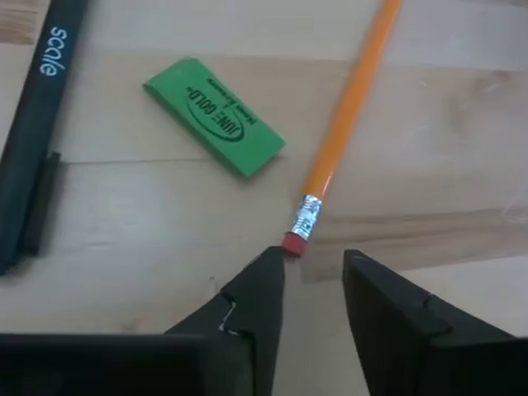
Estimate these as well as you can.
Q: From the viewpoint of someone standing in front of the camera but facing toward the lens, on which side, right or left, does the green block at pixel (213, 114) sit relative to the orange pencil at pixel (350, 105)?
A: right
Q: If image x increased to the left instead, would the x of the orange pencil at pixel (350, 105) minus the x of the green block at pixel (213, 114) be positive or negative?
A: negative
